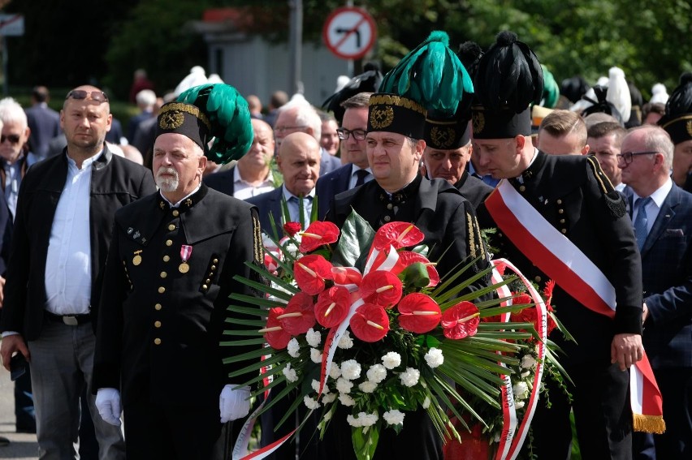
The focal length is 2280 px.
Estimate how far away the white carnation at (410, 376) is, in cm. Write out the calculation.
Edge pixels: (399, 376), (419, 376)
True span ≈ 8.0 cm
Span in pixels = 419 − 399 = 20 px
Depth = focal length × true span / span in pixels = 2280 × 8.0 / 20 = 912.0 cm
